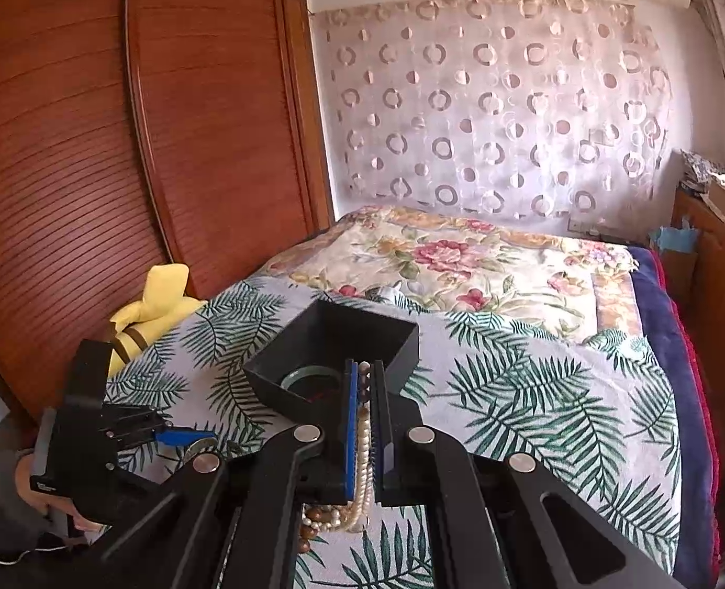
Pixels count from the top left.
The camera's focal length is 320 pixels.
the spot at (510, 201) depth (from camera): 1.87 m
the spot at (530, 409) z distance from camera: 0.27 m
depth gap the spot at (394, 92) vs the spot at (619, 164): 0.49 m
farther object (the spot at (617, 323) | the spot at (549, 165)): the spot at (549, 165)
the spot at (510, 201) ↔ the spot at (241, 184) distance: 1.62 m
measured depth of the spot at (241, 184): 1.10 m
Euclidean distance the spot at (617, 323) to the spot at (394, 92): 1.88 m
